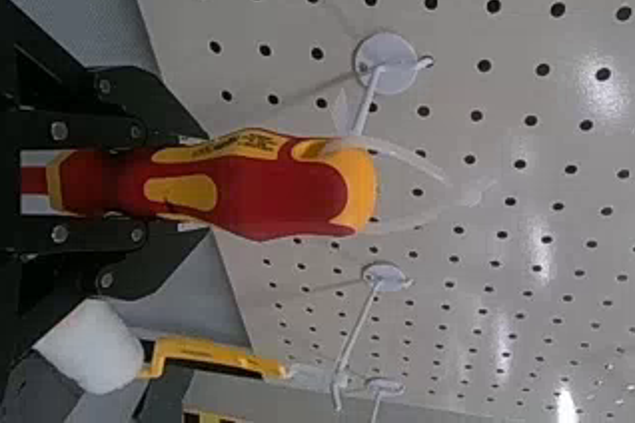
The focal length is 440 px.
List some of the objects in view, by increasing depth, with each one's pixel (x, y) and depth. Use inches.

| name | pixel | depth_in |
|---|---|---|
| white pegboard hook | [384, 62] | 8.8 |
| yellow tool | [196, 354] | 11.2 |
| white pegboard hook | [378, 276] | 13.0 |
| white pegboard hook | [382, 388] | 17.4 |

